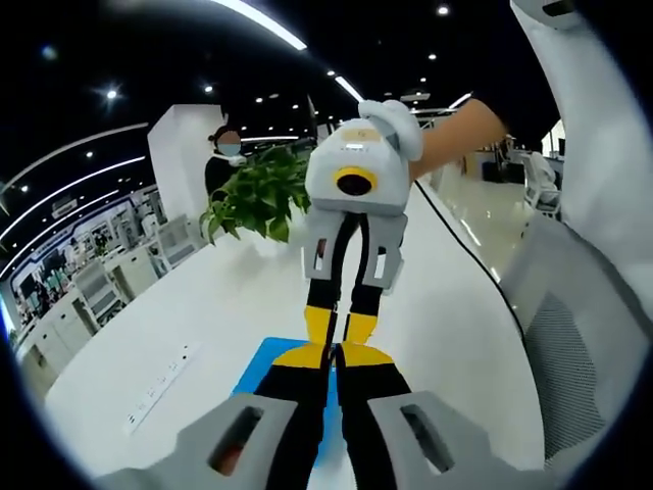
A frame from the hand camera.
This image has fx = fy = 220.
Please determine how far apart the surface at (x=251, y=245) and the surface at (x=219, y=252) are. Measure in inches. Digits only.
6.7
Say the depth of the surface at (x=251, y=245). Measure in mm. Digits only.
873
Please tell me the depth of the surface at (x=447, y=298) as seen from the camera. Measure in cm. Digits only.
35.0
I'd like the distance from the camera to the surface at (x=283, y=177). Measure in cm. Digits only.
59.8
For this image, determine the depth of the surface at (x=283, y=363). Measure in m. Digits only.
0.083
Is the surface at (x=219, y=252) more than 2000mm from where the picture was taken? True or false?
false
